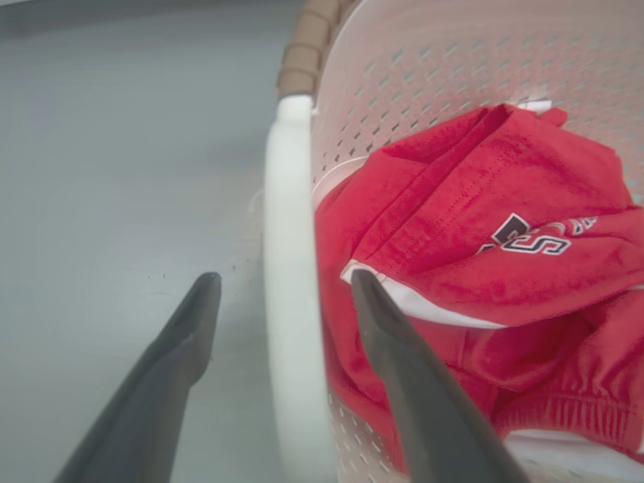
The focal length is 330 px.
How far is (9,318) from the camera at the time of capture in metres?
0.198

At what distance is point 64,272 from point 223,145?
0.141 meters

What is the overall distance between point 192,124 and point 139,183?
5.6cm

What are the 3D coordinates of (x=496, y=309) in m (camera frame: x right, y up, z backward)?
(0.076, -0.030, -0.147)

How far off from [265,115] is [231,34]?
6.6 cm

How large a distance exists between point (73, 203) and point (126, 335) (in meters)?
0.098

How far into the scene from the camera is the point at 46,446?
0.195 metres

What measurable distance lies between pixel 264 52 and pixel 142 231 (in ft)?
0.512

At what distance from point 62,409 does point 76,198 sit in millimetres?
146

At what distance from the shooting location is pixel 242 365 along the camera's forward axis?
0.714ft

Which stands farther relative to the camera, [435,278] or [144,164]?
[144,164]

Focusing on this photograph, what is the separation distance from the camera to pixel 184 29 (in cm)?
23.3

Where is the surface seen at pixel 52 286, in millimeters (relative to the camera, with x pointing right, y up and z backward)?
(-185, -30, -205)

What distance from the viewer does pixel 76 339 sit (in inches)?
8.05

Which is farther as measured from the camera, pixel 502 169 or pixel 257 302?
pixel 257 302

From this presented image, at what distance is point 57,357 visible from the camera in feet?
0.661

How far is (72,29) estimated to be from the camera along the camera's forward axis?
22.0 centimetres

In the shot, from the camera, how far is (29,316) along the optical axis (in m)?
0.201

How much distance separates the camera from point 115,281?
0.213 metres

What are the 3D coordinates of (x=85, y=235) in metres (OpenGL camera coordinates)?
(-0.163, 0.004, -0.211)
